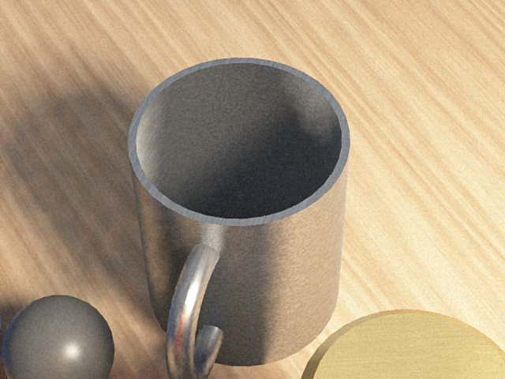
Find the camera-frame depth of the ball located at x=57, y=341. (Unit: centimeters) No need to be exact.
44 cm from the camera.
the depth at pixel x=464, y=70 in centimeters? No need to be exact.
58 cm from the camera.
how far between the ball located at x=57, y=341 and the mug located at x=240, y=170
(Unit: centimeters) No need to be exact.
About 11 cm.
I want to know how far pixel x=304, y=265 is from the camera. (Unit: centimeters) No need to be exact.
Maybe 44 cm.
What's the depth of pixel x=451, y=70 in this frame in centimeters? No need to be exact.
Roughly 58 cm.
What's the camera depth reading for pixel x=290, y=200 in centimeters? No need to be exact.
About 51 cm from the camera.
